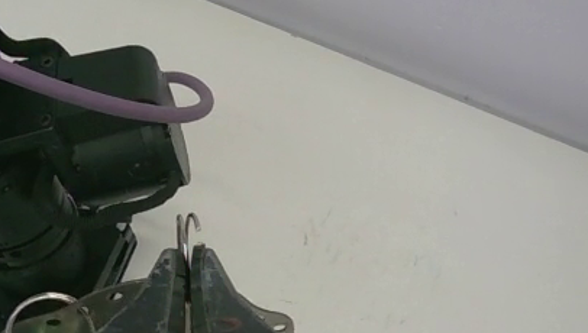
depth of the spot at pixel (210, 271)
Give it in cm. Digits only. 12.1
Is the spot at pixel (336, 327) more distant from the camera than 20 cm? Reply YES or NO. YES
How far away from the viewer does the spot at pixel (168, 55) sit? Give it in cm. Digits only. 69.8
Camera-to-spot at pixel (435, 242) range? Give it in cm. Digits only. 60.9
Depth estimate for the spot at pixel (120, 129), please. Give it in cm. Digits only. 27.1
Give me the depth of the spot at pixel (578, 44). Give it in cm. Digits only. 70.3
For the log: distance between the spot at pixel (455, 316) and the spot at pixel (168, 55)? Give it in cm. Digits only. 40.2
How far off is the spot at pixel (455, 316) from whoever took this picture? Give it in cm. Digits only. 55.6
